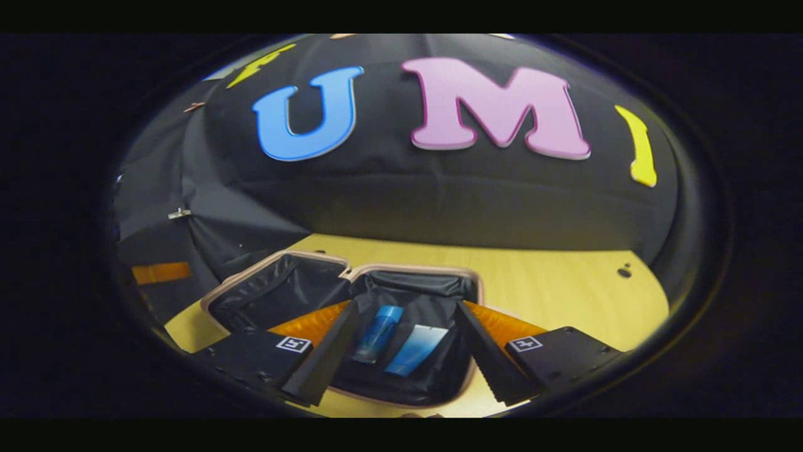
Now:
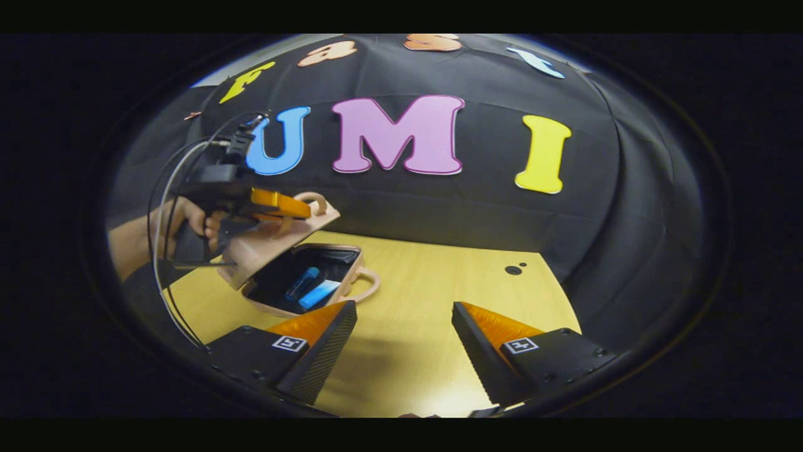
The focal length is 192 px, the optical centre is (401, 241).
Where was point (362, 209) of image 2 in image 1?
[452, 206]
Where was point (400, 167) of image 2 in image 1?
[520, 144]
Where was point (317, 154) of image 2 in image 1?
[381, 124]
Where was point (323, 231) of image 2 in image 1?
[380, 238]
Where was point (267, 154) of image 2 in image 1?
[293, 129]
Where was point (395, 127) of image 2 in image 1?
[505, 92]
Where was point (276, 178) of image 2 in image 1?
[307, 164]
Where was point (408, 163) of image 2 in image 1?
[531, 139]
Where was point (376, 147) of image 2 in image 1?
[483, 113]
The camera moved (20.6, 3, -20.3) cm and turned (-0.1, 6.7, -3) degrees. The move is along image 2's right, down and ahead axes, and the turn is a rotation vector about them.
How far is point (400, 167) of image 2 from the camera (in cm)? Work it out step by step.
Same point in image 1: (520, 144)
Lens distortion: too large to triangulate
Depth by eye ≈ 48.8 cm
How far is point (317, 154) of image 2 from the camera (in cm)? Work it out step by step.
Same point in image 1: (381, 124)
Lens distortion: too large to triangulate
Depth by eye ≈ 49.6 cm
